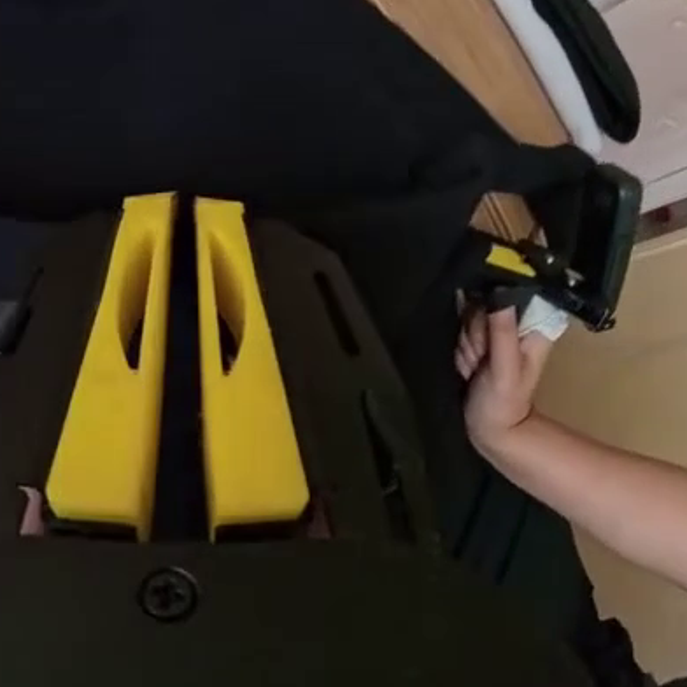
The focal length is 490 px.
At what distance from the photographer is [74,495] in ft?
0.203

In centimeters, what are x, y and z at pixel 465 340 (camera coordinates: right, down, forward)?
(9.9, 0.0, 41.1)

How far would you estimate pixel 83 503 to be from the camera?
0.202 feet

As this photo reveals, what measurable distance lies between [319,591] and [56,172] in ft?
0.714

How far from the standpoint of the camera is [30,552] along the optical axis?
0.050 m

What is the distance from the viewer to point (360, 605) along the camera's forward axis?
0.057 m

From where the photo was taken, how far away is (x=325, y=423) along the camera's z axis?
0.267 ft

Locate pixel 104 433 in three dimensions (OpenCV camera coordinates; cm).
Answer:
(-3.4, 1.5, 6.9)

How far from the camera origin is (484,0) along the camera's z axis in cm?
64.5

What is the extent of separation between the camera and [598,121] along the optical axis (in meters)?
0.742

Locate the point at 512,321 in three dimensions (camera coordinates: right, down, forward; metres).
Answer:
(0.126, -0.012, 0.372)

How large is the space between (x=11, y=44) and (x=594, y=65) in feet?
2.721

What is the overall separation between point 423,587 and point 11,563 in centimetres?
4.9

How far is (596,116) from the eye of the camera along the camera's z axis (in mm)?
737

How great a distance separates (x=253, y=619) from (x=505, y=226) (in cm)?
54.2

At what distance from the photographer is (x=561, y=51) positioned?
69.7cm

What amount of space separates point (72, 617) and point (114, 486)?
0.021m

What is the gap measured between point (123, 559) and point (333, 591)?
2.4cm
